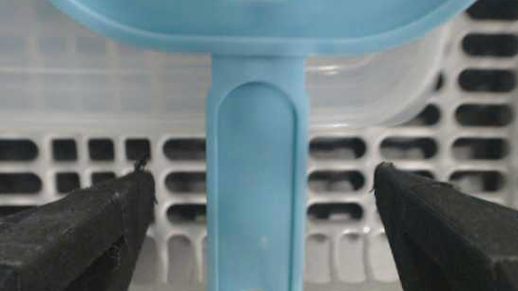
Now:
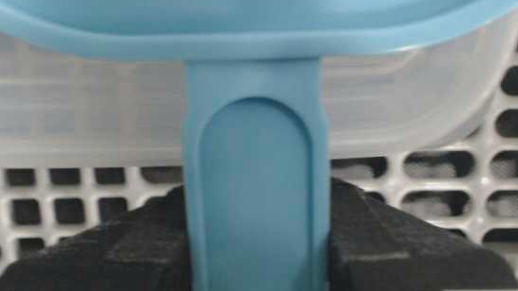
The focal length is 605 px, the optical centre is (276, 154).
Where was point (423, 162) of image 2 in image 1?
[396, 146]
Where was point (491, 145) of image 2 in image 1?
[452, 132]
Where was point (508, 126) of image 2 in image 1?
[466, 117]
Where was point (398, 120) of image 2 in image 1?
[365, 102]
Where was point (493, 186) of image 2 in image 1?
[454, 167]
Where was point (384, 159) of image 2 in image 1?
[364, 143]
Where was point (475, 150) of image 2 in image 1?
[439, 136]
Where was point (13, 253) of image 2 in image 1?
hidden
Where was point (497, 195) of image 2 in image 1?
[458, 175]
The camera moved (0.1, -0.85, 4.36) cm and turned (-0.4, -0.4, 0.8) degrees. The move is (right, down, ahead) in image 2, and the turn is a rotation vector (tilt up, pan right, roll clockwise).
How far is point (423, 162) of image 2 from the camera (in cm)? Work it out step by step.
In image 1: (396, 146)
Lens distortion: small
Corrected for the turn = (396, 146) rotated by (0.4, 0.4, -0.8) degrees = (400, 140)
Disparity in x = 400 − 423 = -23 px
Pixels from centre = 400 − 276 = 124 px
Depth = (focal length × move right − pixels from centre × move ahead) ÷ disparity = (605 × 0.1 − 124 × 4.36) ÷ (-23) = (60.5 − 540.64) ÷ (-23) = -480.14 ÷ (-23) = 20.9 cm
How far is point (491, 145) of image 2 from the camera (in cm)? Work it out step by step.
In image 1: (452, 132)
Lens distortion: small
Corrected for the turn = (452, 132) rotated by (0.4, 0.4, -0.8) degrees = (456, 125)
Disparity in x = 456 − 491 = -35 px
Pixels from centre = 456 − 276 = 180 px
Depth = (focal length × move right − pixels from centre × move ahead) ÷ disparity = (605 × 0.1 − 180 × 4.36) ÷ (-35) = (60.5 − 784.8) ÷ (-35) = -724.3 ÷ (-35) = 20.7 cm
